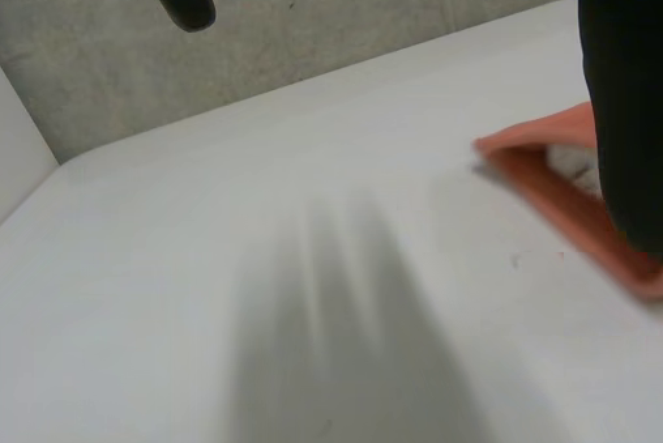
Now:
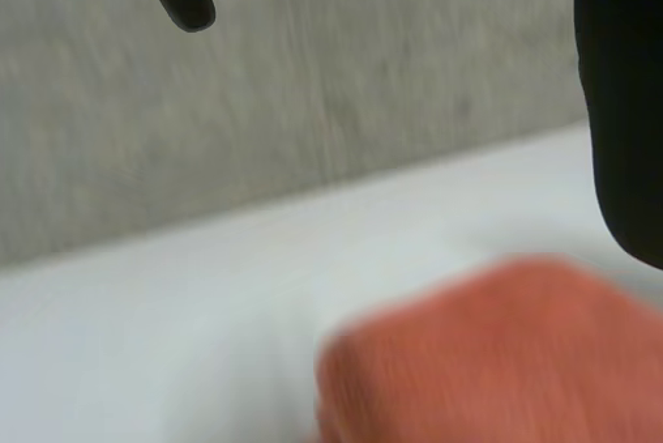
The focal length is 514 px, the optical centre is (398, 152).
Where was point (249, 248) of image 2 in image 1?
[390, 79]
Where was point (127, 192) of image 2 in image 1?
[275, 44]
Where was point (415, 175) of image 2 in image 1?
[534, 13]
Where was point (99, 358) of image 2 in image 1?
[290, 153]
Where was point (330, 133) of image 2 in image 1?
out of view
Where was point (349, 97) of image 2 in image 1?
out of view
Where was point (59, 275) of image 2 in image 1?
[232, 114]
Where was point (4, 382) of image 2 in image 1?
[222, 172]
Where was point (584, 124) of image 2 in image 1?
out of view
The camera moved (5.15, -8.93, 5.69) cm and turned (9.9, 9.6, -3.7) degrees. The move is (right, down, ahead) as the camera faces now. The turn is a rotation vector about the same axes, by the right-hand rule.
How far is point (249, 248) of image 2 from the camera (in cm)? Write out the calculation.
Match in image 1: (390, 79)
Lens distortion: small
With the camera's turn undone = (390, 79) rotated by (-9.9, -9.6, 3.7) degrees = (305, 165)
Parallax in y = 165 - 248 = -83 px
Pixels from centre = 165 - 152 = 13 px
Depth = (focal length * move down - pixels from centre * move ahead) / parallax = (514 * (-8.93) - 13 * 5.69) / (-83) = (-4590.02 - 73.97) / (-83) = -4663.99 / (-83) = 56.2 cm
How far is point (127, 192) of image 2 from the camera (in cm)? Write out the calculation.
Match in image 1: (275, 44)
Lens distortion: small
With the camera's turn undone = (275, 44) rotated by (-9.9, -9.6, 3.7) degrees = (188, 120)
Parallax in y = 120 - 192 = -72 px
Pixels from centre = 120 - 152 = -32 px
Depth = (focal length * move down - pixels from centre * move ahead) / parallax = (514 * (-8.93) - (-32) * 5.69) / (-72) = (-4590.02 - (-182.08)) / (-72) = -4407.94 / (-72) = 61.2 cm
